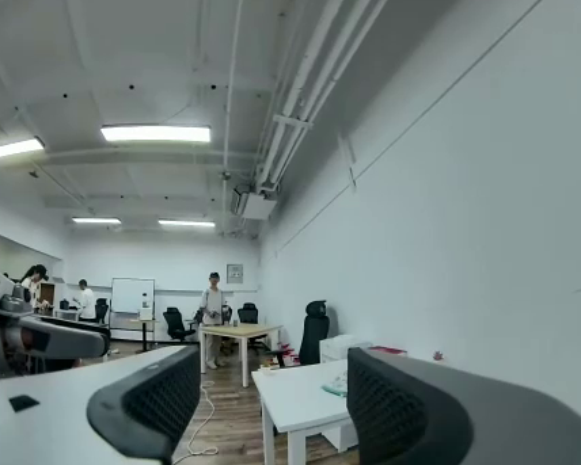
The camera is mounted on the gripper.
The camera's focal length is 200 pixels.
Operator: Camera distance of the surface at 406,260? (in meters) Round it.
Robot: 1.2 m
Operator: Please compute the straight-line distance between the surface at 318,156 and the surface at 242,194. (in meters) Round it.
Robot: 1.5 m
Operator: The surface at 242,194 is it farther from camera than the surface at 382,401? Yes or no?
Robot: yes
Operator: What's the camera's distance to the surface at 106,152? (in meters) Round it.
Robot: 2.6 m
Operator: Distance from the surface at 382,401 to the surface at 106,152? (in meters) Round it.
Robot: 4.3 m
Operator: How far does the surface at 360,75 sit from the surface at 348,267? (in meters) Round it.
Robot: 1.8 m
